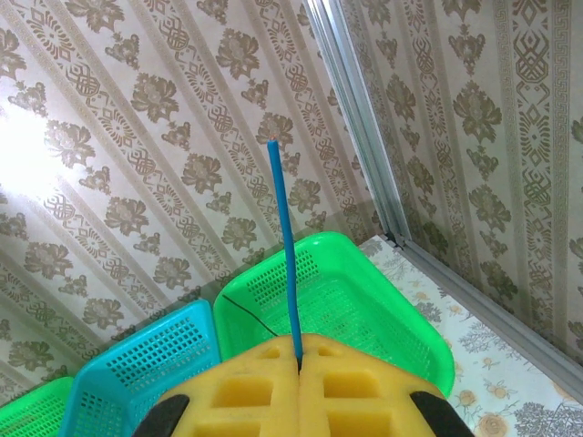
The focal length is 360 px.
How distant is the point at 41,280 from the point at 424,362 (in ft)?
1.963

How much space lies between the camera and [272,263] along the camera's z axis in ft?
2.155

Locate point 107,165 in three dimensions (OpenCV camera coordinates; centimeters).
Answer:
(-28.4, -8.1, 54.0)

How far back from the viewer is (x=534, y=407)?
0.404 m

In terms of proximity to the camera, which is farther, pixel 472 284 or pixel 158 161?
pixel 472 284

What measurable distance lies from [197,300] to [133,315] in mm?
129

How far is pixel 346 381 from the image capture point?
0.236ft

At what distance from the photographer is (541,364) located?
0.437 meters

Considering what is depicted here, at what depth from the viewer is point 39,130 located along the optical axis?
492mm

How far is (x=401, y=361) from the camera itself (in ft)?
1.643

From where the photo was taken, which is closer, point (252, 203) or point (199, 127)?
point (199, 127)

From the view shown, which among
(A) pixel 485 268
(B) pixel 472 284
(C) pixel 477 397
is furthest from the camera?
(B) pixel 472 284

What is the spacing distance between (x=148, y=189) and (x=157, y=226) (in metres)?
0.066

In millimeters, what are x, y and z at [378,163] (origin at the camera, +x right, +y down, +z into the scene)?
(159, -103, 669)

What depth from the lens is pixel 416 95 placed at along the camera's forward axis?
472 millimetres

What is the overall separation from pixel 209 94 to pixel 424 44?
12.38 inches

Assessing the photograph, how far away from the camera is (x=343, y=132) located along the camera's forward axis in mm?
650

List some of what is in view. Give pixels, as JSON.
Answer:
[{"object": "thin blue cable", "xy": [289, 247]}]
